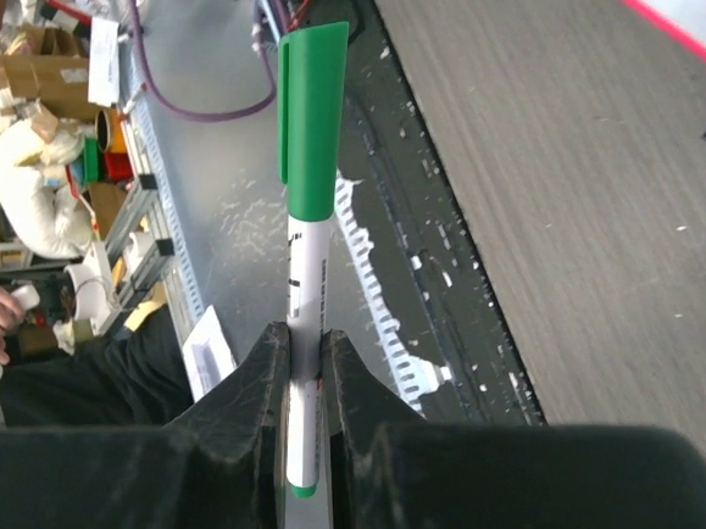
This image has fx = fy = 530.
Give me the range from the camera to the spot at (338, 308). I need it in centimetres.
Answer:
53.0 centimetres
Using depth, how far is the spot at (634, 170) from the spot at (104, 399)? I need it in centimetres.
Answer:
104.9 centimetres
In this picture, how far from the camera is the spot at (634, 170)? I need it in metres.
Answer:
0.318 metres
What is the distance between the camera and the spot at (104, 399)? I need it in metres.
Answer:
1.047 metres
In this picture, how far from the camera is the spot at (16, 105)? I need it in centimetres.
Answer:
273.0 centimetres
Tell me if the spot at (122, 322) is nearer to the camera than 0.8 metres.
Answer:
no
